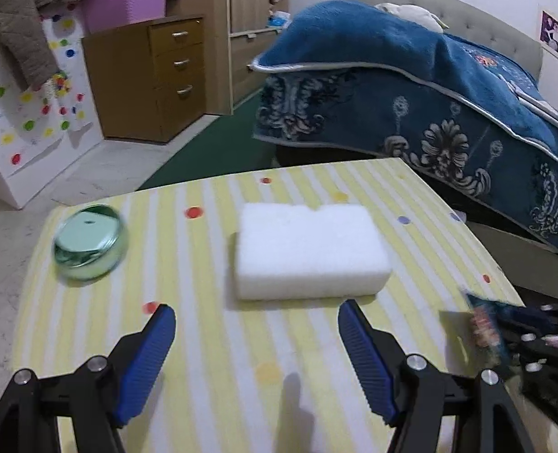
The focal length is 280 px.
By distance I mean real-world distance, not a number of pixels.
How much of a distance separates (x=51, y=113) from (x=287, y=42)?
3.840 ft

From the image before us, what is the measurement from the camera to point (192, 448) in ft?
0.35

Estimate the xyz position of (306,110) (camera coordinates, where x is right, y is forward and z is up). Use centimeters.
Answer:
(4.9, 43.9, 19.5)

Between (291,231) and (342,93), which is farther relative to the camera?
(342,93)

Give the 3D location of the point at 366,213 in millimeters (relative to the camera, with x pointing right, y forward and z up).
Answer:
(66, 205, 10)

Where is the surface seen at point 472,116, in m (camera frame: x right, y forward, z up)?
(0.307, 0.335, 0.175)

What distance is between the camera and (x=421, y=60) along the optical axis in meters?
0.31

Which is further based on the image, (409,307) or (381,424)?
(409,307)

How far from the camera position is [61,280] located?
0.565ft

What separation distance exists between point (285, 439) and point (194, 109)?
4.773 ft

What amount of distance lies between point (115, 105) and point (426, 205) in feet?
4.48

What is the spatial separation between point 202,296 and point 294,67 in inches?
12.27

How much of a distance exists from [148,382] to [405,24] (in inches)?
19.17

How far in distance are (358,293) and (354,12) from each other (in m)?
0.38

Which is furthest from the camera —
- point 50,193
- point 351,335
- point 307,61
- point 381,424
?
point 50,193

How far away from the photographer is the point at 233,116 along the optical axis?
1.44 m

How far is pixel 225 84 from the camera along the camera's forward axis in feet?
4.29

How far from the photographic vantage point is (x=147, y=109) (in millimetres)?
1074

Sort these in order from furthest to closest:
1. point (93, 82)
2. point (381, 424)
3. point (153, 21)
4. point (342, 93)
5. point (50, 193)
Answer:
point (93, 82), point (50, 193), point (153, 21), point (342, 93), point (381, 424)

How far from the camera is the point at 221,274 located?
0.19m

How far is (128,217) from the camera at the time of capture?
0.750 feet

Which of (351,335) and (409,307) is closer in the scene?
(351,335)

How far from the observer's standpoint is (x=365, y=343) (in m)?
0.09
